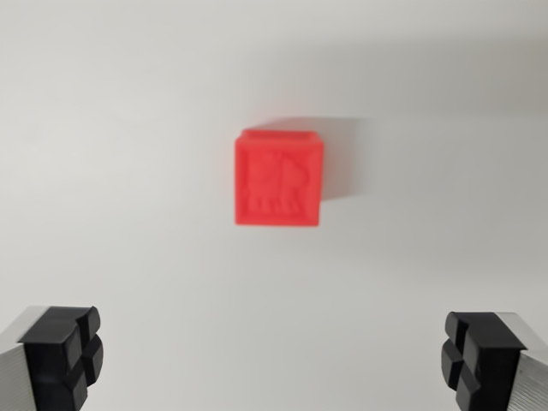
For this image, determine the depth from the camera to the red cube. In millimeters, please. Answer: approximately 261 millimetres
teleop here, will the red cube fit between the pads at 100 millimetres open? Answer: yes
